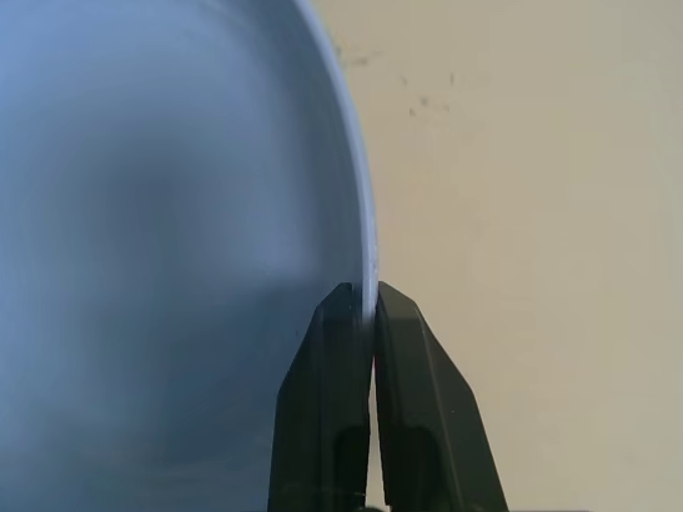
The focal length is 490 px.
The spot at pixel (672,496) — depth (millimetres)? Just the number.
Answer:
173
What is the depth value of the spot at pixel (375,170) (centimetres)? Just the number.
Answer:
18.8
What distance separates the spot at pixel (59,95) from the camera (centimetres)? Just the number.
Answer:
16.4
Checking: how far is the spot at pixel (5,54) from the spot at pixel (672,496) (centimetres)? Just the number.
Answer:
27.5
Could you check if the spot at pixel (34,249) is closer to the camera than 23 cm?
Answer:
Yes
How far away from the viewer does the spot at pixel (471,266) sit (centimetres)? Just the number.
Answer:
18.3
